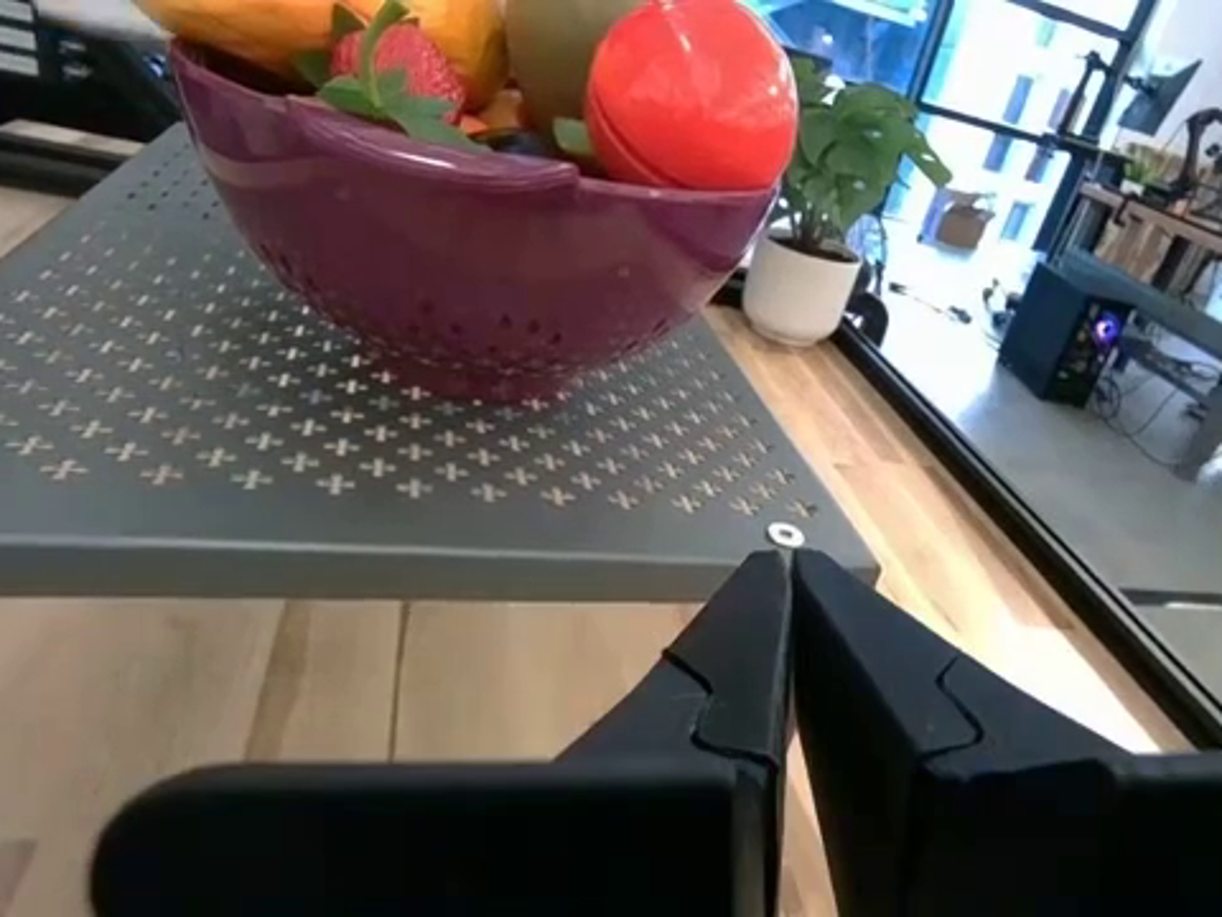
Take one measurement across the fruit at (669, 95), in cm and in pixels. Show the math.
Actual size ≈ 4.9 cm
Edge pixels: (589, 95), (795, 95)
Size in the image = 795 − 589 = 206 px
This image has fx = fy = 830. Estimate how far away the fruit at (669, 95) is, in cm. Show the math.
Distance from the camera = focal length × actual size / size in the image = 830 × 4.9 / 206 = 19.7 cm
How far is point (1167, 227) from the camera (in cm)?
354.3
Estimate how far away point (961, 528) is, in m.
0.529
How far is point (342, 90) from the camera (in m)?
0.151
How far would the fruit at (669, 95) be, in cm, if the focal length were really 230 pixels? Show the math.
Distance from the camera = focal length × actual size / size in the image = 230 × 4.9 / 206 = 5.5 cm
